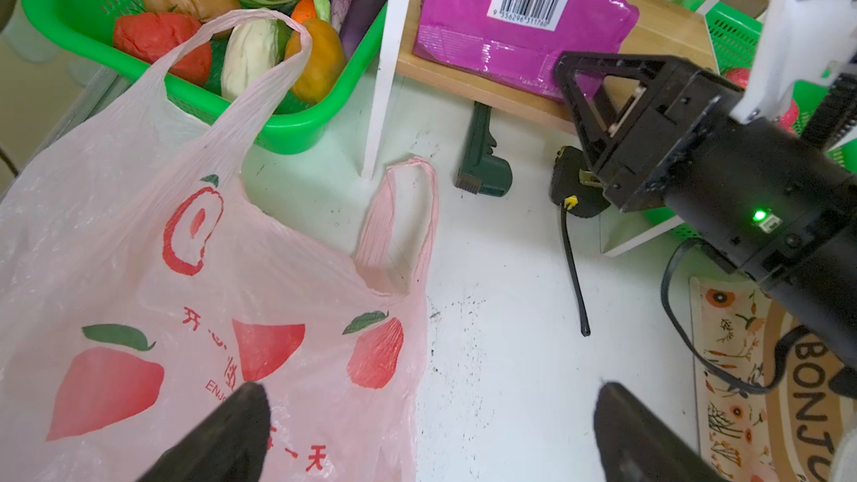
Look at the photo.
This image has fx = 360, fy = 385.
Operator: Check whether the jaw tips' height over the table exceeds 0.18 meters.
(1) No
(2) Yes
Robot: (2) Yes
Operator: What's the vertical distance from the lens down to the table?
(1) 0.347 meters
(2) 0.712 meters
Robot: (1) 0.347 meters
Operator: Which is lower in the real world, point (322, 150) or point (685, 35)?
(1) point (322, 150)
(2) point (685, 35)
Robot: (1) point (322, 150)
